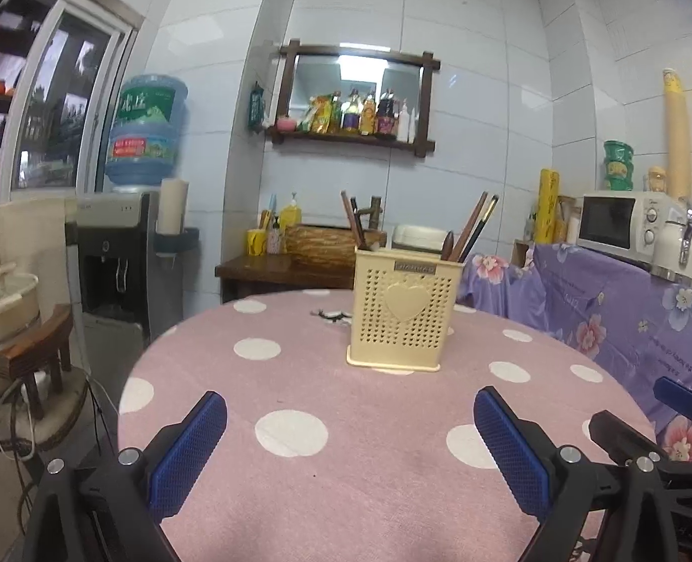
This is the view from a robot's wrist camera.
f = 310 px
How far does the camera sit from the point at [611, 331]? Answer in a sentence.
From the viewpoint of this photo, the point at [611, 331] is 64.7cm away.
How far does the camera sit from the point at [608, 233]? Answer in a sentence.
From the viewpoint of this photo, the point at [608, 233] is 82.7cm away.
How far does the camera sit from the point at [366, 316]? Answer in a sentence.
From the viewpoint of this photo, the point at [366, 316] is 39.3cm away.
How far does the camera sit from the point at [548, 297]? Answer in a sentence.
From the viewpoint of this photo, the point at [548, 297] is 103.1cm away.
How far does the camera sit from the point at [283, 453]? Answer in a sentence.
From the viewpoint of this photo, the point at [283, 453] is 23.2cm away.
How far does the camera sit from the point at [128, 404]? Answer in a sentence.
From the viewpoint of this photo, the point at [128, 404] is 24.7cm away.
